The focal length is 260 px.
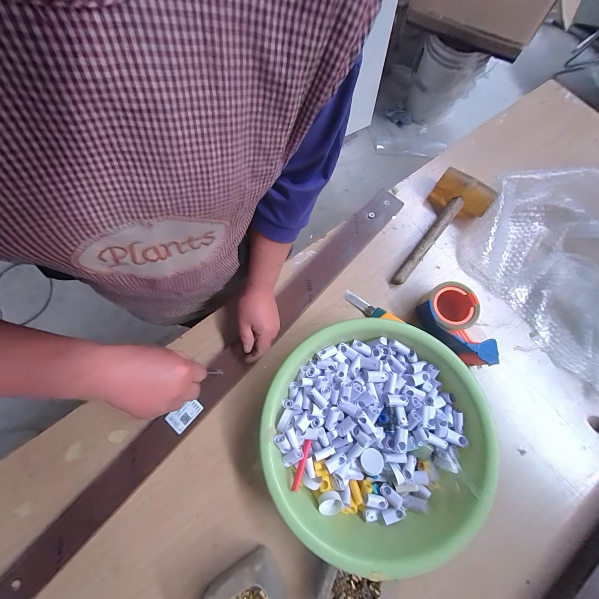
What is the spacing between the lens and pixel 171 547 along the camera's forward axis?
0.448m

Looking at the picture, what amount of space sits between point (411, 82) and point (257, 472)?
1.921 meters

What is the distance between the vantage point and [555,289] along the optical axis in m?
0.524

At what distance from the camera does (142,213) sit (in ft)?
0.663

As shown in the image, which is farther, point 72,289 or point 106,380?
point 72,289

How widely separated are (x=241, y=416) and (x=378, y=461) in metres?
0.252

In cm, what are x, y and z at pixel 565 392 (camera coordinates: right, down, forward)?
(50.6, 17.8, 50.3)

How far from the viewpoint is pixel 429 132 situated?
159.2cm

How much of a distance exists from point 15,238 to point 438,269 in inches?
24.23

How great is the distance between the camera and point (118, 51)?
0.422ft

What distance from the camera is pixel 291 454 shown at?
1.322 ft

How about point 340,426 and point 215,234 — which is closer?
point 215,234

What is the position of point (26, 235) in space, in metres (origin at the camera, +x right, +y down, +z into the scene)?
(-0.183, -0.043, 0.177)

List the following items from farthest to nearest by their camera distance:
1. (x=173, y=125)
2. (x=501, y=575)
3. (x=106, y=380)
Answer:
(x=501, y=575)
(x=106, y=380)
(x=173, y=125)

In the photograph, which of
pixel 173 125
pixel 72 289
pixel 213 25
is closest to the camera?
pixel 213 25

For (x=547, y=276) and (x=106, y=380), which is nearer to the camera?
(x=106, y=380)

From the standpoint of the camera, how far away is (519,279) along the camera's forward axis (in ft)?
1.752

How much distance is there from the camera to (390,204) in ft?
1.929

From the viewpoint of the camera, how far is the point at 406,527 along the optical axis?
398mm

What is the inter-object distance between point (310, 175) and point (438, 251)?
380mm

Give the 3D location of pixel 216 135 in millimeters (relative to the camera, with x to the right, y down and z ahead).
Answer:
(-57, -112, 181)

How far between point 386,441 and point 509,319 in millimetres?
358

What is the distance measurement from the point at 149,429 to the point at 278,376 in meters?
0.268
